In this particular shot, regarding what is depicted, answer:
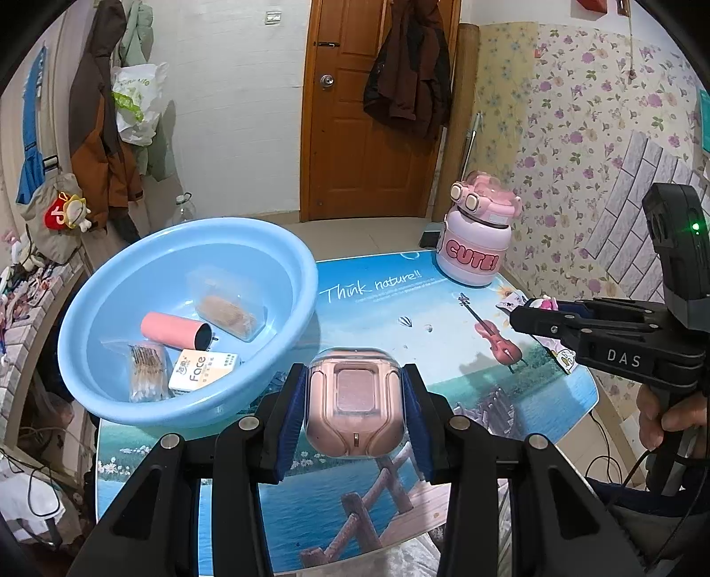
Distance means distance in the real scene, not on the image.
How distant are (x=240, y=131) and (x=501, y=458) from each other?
5.287ft

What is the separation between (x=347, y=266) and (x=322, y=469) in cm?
28.0

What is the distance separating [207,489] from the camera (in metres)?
0.152

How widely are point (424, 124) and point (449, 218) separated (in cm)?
126.0

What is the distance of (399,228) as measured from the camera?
1720mm

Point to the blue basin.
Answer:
(284, 355)

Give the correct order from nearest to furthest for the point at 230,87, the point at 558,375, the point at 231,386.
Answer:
the point at 231,386 → the point at 558,375 → the point at 230,87

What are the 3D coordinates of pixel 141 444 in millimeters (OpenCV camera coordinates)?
(-191, 129, 162)

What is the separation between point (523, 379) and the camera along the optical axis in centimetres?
25.7

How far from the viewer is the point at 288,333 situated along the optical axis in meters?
0.161

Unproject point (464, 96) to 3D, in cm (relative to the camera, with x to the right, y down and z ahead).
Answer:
(65.0, -121.1, 117.8)

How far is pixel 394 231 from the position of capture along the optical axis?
1.680 m

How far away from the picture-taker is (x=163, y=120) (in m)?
0.945

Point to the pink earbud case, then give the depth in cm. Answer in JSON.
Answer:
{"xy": [355, 402], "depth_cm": 9.6}

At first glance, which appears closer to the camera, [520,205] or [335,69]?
[520,205]

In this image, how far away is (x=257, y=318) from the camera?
283mm

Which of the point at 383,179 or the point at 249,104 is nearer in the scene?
the point at 249,104

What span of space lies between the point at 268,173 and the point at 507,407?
1580 millimetres

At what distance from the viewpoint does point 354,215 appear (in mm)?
1744
